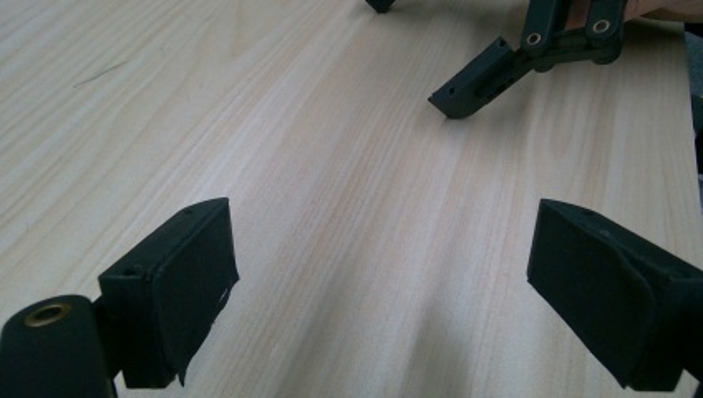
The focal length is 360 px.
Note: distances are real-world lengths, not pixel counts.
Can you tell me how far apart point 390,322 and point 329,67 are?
14.1 cm

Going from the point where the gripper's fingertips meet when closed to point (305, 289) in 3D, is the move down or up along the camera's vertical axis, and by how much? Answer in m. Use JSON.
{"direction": "down", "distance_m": 0.027}

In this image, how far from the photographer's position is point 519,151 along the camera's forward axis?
0.176 metres

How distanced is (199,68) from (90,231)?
102 millimetres

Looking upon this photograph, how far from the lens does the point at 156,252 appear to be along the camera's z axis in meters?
0.067

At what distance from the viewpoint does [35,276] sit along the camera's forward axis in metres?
0.135

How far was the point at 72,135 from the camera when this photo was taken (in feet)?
0.557

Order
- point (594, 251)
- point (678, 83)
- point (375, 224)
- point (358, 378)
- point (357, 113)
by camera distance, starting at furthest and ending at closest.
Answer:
point (678, 83), point (357, 113), point (375, 224), point (358, 378), point (594, 251)

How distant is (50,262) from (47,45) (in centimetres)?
13.9

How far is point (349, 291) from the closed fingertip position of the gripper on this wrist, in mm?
38

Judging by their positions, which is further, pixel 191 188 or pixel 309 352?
pixel 191 188

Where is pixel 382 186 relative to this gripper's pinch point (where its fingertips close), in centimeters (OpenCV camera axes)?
(0.4, -1.3, 4.9)

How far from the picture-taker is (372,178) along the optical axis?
0.540ft

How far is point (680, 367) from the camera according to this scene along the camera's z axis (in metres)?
0.063

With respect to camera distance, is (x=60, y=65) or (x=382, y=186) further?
(x=60, y=65)

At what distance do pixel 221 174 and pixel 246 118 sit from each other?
3.5 centimetres

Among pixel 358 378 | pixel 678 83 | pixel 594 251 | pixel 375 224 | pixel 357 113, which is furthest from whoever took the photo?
pixel 678 83

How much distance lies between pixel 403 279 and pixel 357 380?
0.040 metres

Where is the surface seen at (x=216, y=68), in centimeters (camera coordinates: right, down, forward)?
(-7.4, -7.2, 19.7)

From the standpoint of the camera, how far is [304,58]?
0.204 metres

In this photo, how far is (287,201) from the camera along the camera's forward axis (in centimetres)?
15.6

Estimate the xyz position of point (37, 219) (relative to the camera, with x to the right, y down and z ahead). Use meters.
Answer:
(-0.129, 0.008, 0.147)

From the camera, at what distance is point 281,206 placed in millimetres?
155

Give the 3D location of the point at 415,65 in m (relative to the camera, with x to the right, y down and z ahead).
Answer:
(0.037, -0.077, 0.206)

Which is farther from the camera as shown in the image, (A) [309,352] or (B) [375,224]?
(B) [375,224]

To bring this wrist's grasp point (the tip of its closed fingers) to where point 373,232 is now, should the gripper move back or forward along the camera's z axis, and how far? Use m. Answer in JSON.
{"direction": "forward", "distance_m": 0.037}

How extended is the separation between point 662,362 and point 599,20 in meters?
0.124
